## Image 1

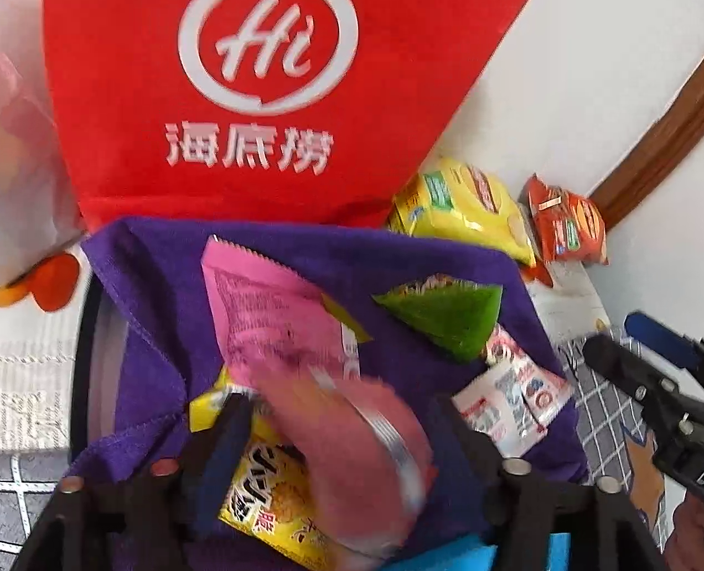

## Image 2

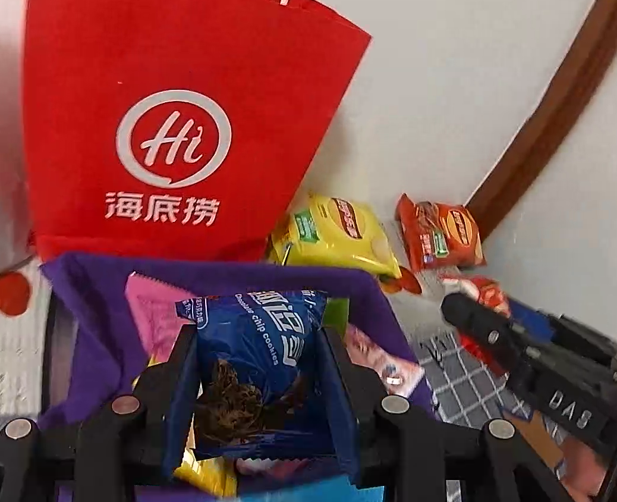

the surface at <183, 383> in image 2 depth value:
8.4 cm
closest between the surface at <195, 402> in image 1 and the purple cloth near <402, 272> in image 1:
the surface at <195, 402> in image 1
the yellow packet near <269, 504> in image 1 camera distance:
11.6 cm
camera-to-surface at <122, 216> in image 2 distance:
27.3 cm
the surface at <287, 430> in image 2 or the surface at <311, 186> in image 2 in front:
the surface at <287, 430> in image 2
